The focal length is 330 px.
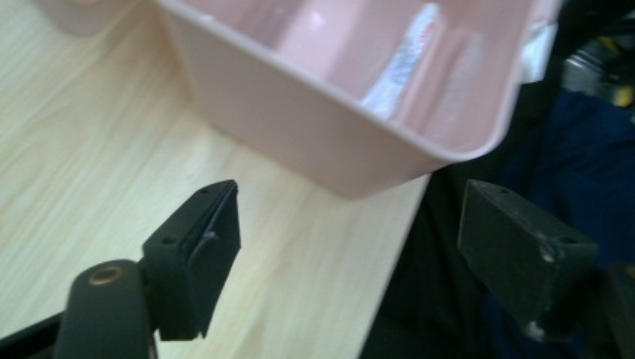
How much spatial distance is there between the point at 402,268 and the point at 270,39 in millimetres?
257

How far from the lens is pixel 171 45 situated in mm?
244

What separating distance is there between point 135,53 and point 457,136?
9.00 inches

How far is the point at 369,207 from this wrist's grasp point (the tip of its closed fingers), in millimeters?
144

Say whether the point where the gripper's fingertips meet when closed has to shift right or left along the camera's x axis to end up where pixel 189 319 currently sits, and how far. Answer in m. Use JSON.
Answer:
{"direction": "left", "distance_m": 0.037}

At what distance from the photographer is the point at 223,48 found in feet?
0.411

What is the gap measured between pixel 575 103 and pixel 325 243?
0.344 metres

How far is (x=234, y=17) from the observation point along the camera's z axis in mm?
253

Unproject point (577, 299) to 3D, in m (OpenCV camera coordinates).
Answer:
(0.054, 0.025, 0.067)

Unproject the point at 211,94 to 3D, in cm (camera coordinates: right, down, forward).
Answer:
(-5.8, -4.7, 17.9)

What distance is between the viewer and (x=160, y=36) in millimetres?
244

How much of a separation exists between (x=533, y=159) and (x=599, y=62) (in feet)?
4.034

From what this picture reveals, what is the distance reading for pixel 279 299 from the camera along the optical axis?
22.4 cm

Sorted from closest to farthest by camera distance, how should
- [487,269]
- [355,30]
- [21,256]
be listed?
1. [487,269]
2. [21,256]
3. [355,30]

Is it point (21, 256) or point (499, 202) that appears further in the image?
point (21, 256)

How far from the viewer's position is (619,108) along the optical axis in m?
0.375

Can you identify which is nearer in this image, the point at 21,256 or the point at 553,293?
the point at 553,293

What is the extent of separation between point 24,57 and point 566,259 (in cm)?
30.8

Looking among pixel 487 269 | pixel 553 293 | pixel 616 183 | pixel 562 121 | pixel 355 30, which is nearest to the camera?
pixel 553 293

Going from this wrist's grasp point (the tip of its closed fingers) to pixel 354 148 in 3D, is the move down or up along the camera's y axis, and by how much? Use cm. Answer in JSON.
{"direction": "up", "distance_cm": 2.2}

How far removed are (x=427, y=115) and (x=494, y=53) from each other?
82 mm

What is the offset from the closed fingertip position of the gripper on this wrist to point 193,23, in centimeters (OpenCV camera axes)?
(-5.5, -6.4, 0.4)

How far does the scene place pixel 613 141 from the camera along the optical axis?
340mm

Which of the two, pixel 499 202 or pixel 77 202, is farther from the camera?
pixel 77 202

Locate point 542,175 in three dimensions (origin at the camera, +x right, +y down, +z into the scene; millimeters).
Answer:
(224, -4, 321)

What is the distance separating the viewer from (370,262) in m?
0.244

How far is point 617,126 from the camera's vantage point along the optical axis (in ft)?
1.165
